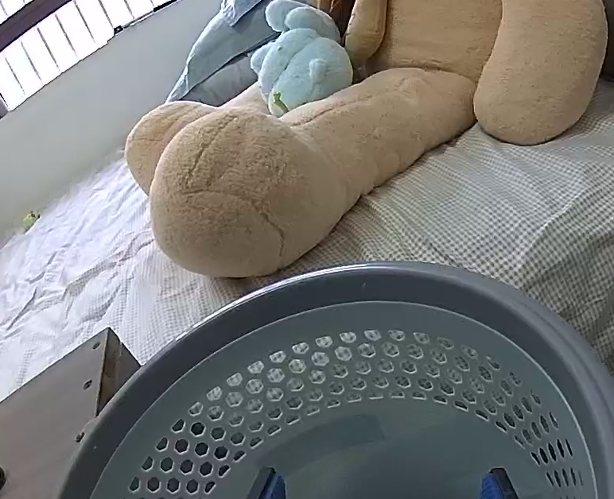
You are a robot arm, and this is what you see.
[request] Find the basket and give the pixel.
[reply] (612, 434)
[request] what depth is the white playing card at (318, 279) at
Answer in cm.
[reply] no white playing card visible
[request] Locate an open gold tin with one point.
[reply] not in the image
